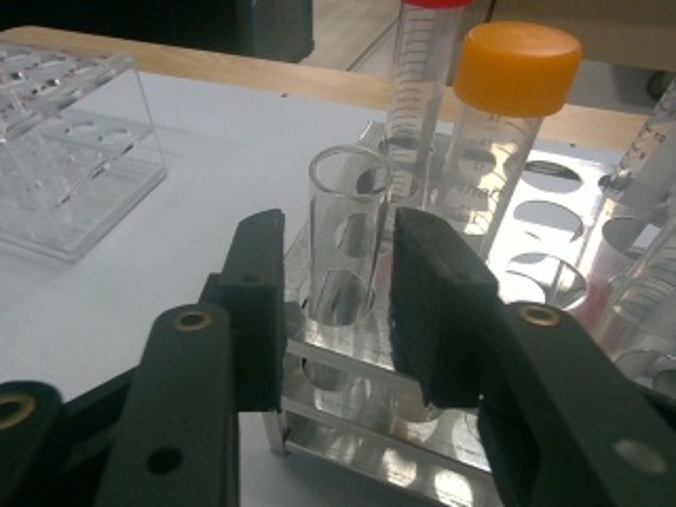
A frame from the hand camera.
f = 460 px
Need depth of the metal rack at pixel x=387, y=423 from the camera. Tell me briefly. Estimated at 11.9 cm.
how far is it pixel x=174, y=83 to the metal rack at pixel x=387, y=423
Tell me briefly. Straight line: 33.5 cm.
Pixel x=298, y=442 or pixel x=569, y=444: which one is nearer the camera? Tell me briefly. The nearer one is pixel x=569, y=444.
